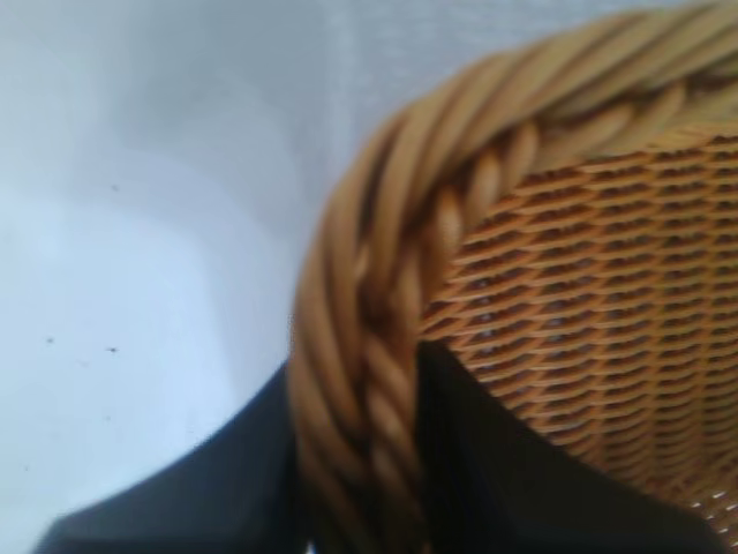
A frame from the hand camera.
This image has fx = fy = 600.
Say the depth of the spot at (247, 347). In inches, please. Reply in plain English. Maybe 6.5 inches.
Let me know how far beyond the spot at (133, 32) the spot at (147, 373) sits along the viewing direction. In inches, please. Reply in plain English. 0.9 inches farther.
Is the spot at (24, 514) or is the spot at (480, 477) the farther one from the camera? Reply in plain English. Probably the spot at (24, 514).
If you measured straight from the spot at (147, 373) to the spot at (133, 32) with a ruler, what would you get? In inches, please. Reply in plain English. 3.3 inches
I want to know how far the spot at (211, 182) is from the camera. In inches, please. Reply in plain English. Roughly 5.9 inches from the viewpoint.
Camera-to-spot at (135, 179) range? In inches, please. Reply in plain English. Roughly 5.7 inches.
